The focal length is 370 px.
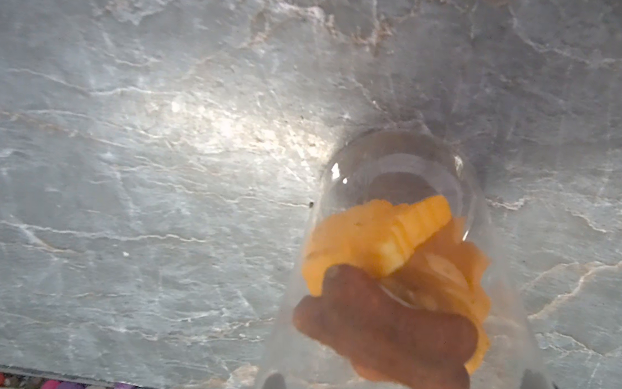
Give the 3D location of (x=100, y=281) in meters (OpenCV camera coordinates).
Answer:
(-0.087, 0.035, 0.190)

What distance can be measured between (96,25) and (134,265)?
0.091 meters

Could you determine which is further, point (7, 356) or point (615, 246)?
point (7, 356)

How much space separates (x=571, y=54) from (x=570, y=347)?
0.138 meters

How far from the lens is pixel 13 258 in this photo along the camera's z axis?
191mm

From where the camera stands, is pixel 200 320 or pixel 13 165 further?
pixel 200 320

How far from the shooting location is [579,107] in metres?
0.110

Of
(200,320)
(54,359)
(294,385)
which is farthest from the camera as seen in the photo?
(54,359)

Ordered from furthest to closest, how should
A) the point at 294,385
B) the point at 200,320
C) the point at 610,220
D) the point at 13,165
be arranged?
1. the point at 200,320
2. the point at 13,165
3. the point at 610,220
4. the point at 294,385

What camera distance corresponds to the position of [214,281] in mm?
179

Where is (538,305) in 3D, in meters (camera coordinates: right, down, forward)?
(0.105, 0.048, 0.155)

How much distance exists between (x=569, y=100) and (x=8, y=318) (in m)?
0.257

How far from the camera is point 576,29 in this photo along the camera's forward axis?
10.0 centimetres

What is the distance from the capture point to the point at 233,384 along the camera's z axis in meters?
0.216

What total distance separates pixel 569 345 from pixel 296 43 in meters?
0.181

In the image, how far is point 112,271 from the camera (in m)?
0.185

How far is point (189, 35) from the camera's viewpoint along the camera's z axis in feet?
0.419

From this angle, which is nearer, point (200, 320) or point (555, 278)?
point (555, 278)

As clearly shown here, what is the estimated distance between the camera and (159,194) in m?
0.160

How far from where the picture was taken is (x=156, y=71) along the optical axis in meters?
0.136

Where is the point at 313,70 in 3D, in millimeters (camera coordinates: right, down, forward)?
(2, -38, 124)

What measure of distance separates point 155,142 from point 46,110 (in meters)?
0.035

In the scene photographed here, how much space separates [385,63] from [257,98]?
4.4 centimetres
